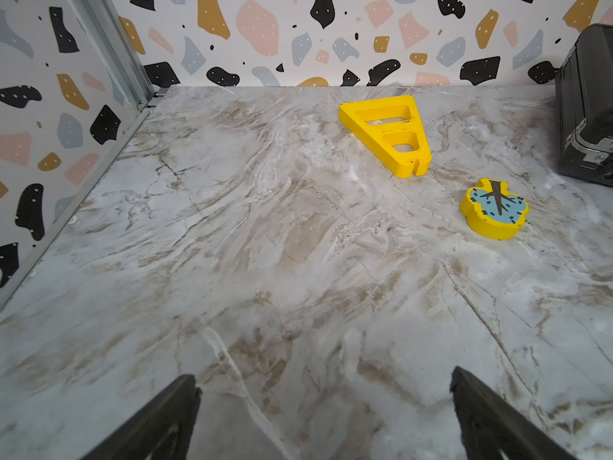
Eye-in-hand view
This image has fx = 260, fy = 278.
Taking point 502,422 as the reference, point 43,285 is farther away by 15.2 centimeters.
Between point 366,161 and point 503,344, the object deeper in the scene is point 366,161.
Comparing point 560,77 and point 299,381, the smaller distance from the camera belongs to point 299,381.
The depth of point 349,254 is 20.9 centimeters.
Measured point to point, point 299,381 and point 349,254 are 9.5 centimeters apart.
